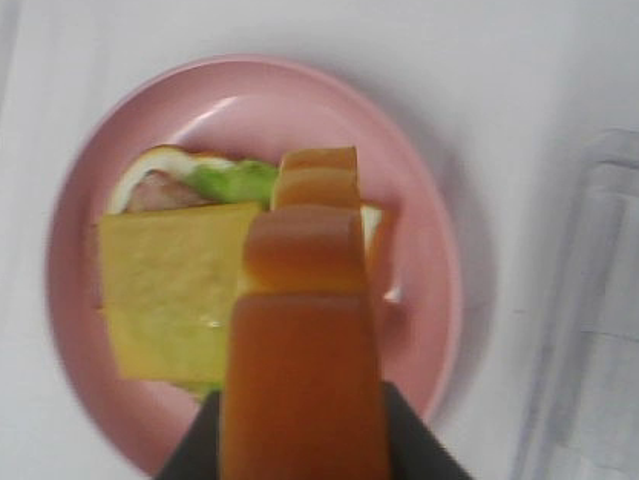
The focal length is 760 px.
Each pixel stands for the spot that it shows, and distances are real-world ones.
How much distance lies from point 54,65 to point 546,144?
0.855 feet

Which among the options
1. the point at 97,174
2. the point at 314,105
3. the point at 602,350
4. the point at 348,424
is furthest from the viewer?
the point at 97,174

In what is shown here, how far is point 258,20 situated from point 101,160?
0.104m

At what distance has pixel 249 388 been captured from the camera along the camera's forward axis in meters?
0.087

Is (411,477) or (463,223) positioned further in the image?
(463,223)

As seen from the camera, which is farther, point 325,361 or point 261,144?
point 261,144

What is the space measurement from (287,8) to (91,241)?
15.2 centimetres

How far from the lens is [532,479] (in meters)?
0.331

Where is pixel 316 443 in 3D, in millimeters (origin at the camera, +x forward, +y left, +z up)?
(84, 0, -22)

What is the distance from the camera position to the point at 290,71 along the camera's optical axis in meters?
0.339

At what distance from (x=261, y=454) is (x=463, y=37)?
295mm

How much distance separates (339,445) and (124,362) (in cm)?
28.8

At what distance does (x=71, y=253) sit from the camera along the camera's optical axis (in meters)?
0.382

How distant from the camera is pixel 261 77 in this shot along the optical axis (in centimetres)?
35.3

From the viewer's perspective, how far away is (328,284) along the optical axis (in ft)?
0.327

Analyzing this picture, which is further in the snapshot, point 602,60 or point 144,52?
point 144,52

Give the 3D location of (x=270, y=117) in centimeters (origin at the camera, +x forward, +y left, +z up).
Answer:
(36.4, 2.3, 5.8)

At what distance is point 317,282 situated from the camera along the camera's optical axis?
100mm

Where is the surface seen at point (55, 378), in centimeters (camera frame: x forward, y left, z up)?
(41.1, 14.3, -7.5)

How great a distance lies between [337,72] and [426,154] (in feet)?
0.192

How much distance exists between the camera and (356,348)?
0.089 metres

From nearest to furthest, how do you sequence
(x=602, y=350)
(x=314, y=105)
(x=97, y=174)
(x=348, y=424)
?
(x=348, y=424)
(x=602, y=350)
(x=314, y=105)
(x=97, y=174)

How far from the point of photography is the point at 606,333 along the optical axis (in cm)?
32.5
